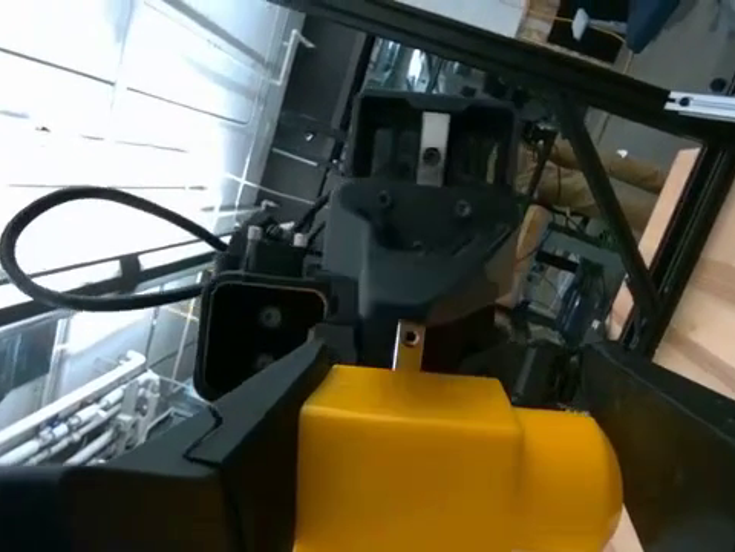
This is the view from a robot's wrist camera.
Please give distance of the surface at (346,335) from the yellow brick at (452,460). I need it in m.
0.106 m
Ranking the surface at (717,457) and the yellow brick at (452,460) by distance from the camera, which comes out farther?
The yellow brick at (452,460)
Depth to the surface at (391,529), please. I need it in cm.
8.5 cm
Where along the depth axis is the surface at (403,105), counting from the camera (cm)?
17.4 cm
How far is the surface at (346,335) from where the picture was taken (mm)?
187 mm
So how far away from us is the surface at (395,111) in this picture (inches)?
7.0 in
